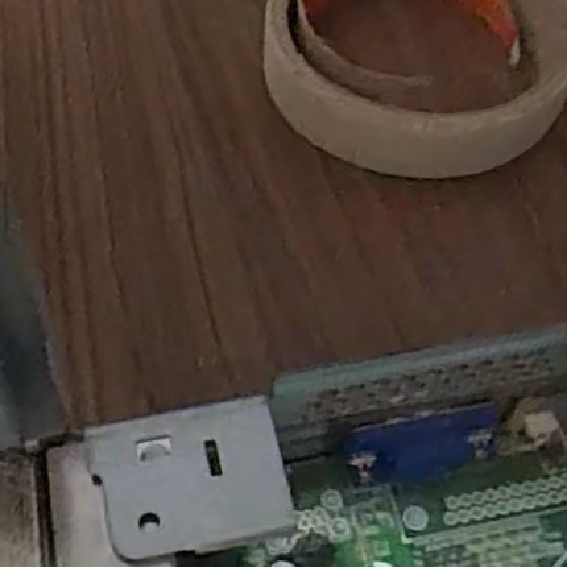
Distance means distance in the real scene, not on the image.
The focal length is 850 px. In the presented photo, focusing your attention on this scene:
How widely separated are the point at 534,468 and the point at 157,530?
8.4 cm

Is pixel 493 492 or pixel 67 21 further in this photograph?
pixel 67 21

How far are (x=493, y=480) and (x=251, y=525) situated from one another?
6.4cm

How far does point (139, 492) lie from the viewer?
14.1 cm

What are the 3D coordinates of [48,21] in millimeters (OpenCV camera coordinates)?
(-75, -84, 262)

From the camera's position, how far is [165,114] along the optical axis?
9.66 inches

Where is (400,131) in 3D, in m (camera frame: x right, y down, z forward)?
(0.030, -0.039, 0.219)

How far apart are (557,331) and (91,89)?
15.3 centimetres

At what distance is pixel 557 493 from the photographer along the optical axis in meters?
0.180

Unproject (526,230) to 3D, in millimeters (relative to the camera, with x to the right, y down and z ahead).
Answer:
(63, -14, 226)

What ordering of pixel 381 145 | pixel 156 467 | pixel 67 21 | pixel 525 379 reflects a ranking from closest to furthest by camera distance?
pixel 156 467 → pixel 525 379 → pixel 381 145 → pixel 67 21

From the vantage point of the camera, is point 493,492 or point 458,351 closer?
point 458,351

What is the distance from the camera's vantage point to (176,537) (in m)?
0.138

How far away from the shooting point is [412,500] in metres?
0.177

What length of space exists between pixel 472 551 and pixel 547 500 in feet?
0.064

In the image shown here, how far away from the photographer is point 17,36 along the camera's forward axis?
0.258m

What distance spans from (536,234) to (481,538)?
0.282ft

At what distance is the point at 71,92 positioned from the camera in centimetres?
24.6

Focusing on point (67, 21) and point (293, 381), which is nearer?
point (293, 381)

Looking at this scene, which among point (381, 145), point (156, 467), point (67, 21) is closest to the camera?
point (156, 467)

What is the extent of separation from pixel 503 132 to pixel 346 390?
9.7 cm

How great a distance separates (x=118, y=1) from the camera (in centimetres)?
26.9

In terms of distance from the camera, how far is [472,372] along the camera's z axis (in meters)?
0.164
